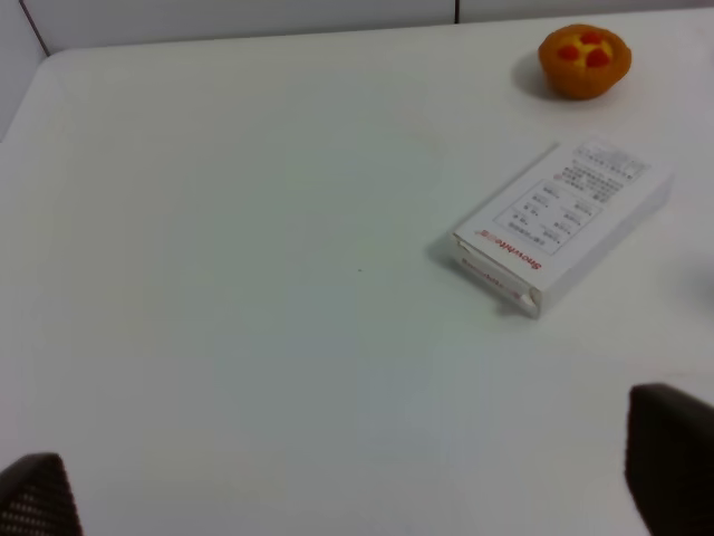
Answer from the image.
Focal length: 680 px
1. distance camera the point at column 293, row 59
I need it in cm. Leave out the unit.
66.4
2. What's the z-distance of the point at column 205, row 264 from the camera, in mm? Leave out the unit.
501
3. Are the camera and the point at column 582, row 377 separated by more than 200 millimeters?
Yes
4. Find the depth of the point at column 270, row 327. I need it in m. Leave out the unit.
0.460
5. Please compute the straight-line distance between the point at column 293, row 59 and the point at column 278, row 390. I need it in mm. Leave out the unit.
365
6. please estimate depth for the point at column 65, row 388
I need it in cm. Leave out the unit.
43.8
